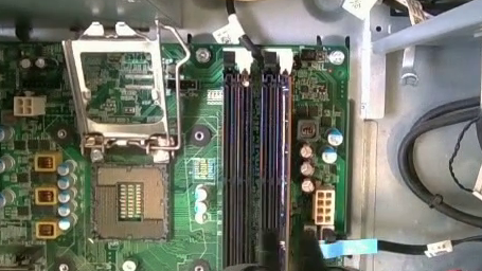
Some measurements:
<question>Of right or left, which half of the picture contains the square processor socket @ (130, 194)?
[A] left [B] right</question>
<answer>A</answer>
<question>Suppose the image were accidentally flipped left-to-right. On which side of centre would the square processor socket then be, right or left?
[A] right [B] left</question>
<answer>A</answer>
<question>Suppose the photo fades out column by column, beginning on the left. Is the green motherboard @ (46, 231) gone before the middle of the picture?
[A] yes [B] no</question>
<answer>A</answer>
